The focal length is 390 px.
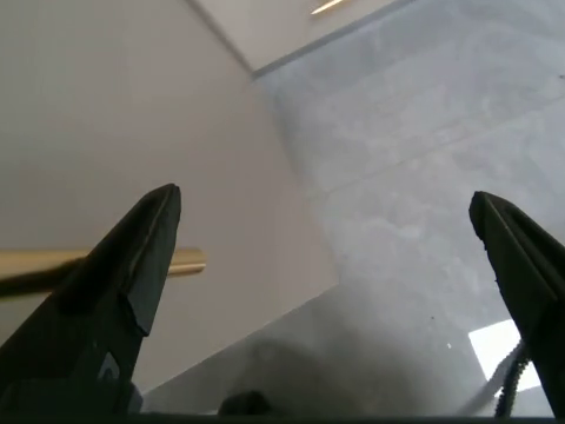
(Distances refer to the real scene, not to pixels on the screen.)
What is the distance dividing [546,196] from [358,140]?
1.004 feet

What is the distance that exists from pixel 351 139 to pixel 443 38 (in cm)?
22.9

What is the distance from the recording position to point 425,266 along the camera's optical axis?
60.9cm

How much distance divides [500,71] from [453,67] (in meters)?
0.073

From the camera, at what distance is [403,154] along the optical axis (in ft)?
2.108

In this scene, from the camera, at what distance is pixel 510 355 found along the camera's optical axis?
576 millimetres

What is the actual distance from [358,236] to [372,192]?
0.078 m

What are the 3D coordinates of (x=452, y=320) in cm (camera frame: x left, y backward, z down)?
(-26.9, -59.3, 17.2)

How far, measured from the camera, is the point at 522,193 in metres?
0.576

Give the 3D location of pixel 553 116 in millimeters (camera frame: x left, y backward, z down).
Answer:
(-423, -575, -150)

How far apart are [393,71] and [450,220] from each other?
0.276 m

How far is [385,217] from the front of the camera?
24.99 inches

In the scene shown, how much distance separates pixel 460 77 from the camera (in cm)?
62.4

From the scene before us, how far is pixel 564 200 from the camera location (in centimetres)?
55.7

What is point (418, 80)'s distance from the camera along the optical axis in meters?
0.647

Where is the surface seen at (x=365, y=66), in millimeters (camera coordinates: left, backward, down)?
(-148, -676, -259)

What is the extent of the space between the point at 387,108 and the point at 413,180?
0.443ft

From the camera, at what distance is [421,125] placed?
2.090ft
